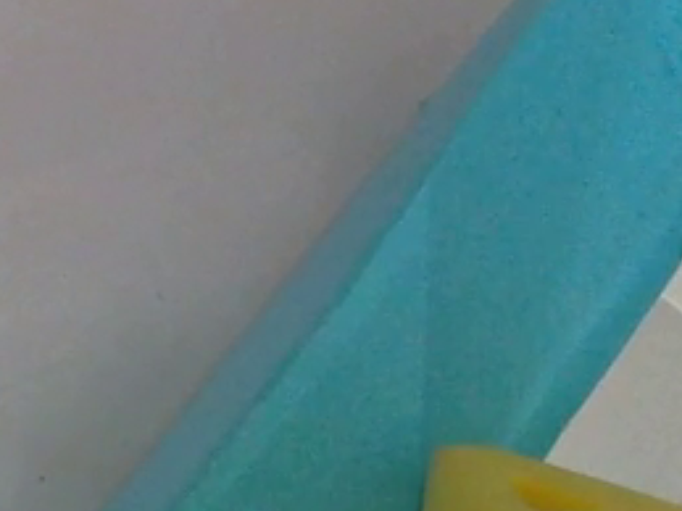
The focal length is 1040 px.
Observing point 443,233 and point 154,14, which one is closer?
point 443,233

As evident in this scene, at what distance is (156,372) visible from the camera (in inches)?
8.67

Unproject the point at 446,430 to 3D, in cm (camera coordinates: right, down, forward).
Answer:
(0.9, 1.6, 10.1)

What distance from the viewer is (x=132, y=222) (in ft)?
0.732

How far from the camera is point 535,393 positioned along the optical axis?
0.338 feet

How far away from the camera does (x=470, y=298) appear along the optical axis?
10.3cm

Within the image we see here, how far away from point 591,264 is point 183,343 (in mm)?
131

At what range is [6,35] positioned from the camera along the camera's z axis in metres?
0.223

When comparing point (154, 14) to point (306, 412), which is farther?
point (154, 14)

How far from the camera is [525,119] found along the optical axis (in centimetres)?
10.6

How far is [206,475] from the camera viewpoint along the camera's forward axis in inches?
3.74

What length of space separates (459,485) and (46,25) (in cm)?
17.1

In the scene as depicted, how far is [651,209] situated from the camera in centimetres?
10.7

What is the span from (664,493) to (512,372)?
5.85 inches

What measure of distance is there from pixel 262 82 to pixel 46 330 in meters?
0.072

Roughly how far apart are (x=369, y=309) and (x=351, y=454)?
0.52 inches

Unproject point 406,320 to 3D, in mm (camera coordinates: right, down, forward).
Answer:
(6, 6, 101)

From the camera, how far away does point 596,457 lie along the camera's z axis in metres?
0.235

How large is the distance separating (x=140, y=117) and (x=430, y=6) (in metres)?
0.072

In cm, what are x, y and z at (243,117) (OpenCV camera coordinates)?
(-2.2, -3.1, 23.0)
